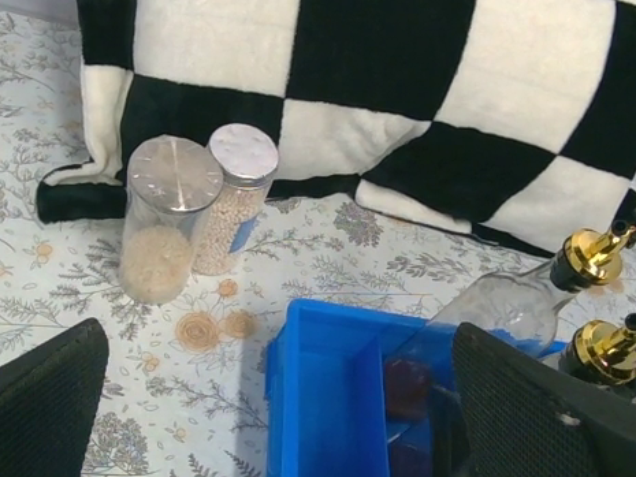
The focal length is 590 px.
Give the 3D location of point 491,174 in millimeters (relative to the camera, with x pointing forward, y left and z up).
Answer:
(630, -182, 67)

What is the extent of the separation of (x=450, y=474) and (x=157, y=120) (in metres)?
0.377

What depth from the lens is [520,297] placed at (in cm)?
38.8

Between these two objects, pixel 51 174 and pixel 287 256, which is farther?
pixel 287 256

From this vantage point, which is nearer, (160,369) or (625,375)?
(625,375)

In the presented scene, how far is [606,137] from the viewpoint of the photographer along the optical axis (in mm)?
620

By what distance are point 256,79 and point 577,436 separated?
463mm

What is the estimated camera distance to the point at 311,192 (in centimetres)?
65.1

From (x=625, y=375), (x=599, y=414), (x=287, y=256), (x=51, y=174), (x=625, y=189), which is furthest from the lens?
(x=625, y=189)

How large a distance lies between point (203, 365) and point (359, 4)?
0.339 metres

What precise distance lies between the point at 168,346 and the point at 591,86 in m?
0.470

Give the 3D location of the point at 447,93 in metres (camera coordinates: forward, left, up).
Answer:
(0.552, -0.119, 0.133)

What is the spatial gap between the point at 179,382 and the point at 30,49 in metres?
0.415

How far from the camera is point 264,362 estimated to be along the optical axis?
0.532 metres

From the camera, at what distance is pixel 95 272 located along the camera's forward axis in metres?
0.524

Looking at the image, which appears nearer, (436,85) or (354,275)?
(436,85)

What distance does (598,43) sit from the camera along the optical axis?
57.7 cm

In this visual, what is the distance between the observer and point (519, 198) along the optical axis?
0.658 m

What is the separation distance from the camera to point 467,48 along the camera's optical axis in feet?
1.768

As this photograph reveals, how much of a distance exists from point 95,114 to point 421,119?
300 millimetres

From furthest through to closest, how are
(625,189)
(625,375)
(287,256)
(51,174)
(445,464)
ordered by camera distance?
(625,189) > (287,256) > (51,174) > (625,375) > (445,464)

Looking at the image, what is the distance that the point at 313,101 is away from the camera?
1.742 feet

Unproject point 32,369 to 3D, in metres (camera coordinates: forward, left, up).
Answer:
(0.106, 0.053, -0.024)
